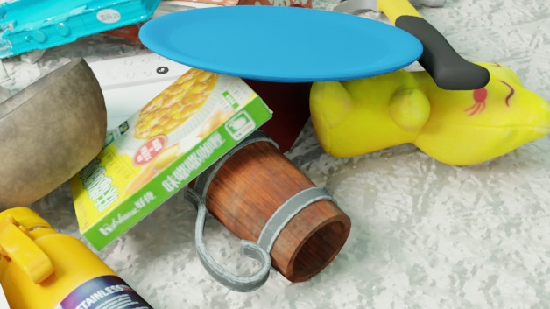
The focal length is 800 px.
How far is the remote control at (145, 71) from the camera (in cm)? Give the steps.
Opposite edges: (97, 80), (189, 67)
Actual size parallel to the image plane ≈ 9.6 cm
Size in the image = √((189 - 97)² + (80 - 67)²) = 93 px
Distance from the camera = focal length × actual size / size in the image = 800 × 9.6 / 93 = 82.6 cm
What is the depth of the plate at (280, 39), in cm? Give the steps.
Opposite edges: (139, 35), (423, 51)
Actual size parallel to the image plane ≈ 23.1 cm
Size in the image = √((423 - 139)² + (51 - 35)²) = 284 px
Distance from the camera = focal length × actual size / size in the image = 800 × 23.1 / 284 = 65.1 cm
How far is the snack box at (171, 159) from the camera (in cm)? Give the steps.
Opposite edges: (75, 215), (244, 81)
Actual size parallel to the image plane ≈ 17.5 cm
Size in the image = √((244 - 75)² + (215 - 81)²) = 216 px
Distance from the camera = focal length × actual size / size in the image = 800 × 17.5 / 216 = 64.8 cm
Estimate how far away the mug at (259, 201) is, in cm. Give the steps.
Opposite edges: (218, 159), (317, 274)
Actual size parallel to the image plane ≈ 11.8 cm
Size in the image = √((317 - 218)² + (274 - 159)²) = 152 px
Distance from the camera = focal length × actual size / size in the image = 800 × 11.8 / 152 = 62.1 cm
